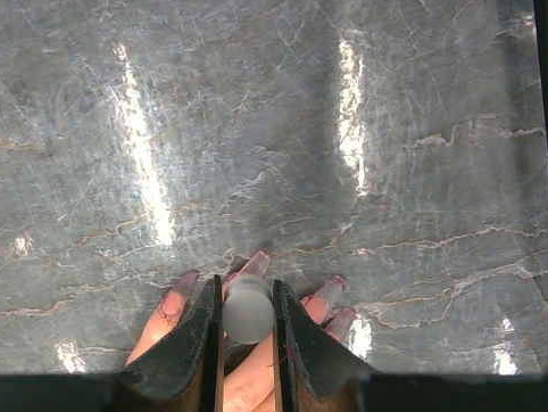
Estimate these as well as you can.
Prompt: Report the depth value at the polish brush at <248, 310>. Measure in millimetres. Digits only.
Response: 125

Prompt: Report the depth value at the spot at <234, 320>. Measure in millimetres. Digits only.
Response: 124

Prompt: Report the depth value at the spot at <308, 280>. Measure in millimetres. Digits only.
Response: 183

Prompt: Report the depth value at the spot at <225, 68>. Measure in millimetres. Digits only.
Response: 150

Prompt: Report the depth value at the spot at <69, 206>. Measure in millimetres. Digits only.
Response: 173

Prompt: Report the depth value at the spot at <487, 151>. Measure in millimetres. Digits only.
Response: 159

